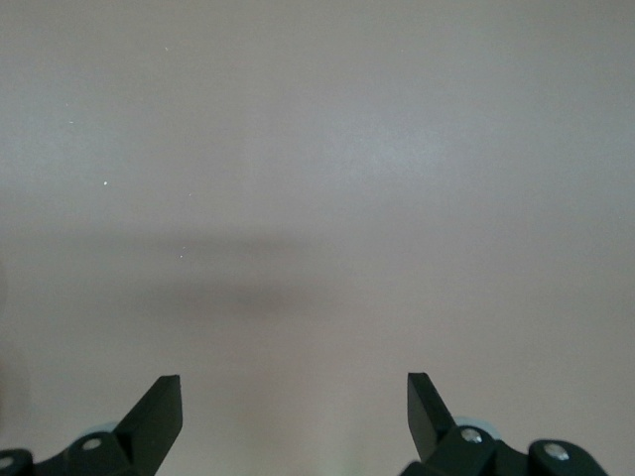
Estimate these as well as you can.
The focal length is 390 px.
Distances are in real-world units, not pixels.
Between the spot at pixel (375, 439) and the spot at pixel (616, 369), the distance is 16.3 inches.
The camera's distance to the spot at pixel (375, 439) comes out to 25.5 inches.
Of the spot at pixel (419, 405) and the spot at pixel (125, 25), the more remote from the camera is the spot at pixel (125, 25).
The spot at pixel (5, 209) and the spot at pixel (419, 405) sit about 27.9 inches from each other.
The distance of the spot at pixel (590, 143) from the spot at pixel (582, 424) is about 18.3 inches.
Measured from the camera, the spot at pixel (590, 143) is 22.5 inches away.
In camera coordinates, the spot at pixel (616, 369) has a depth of 24.6 inches.
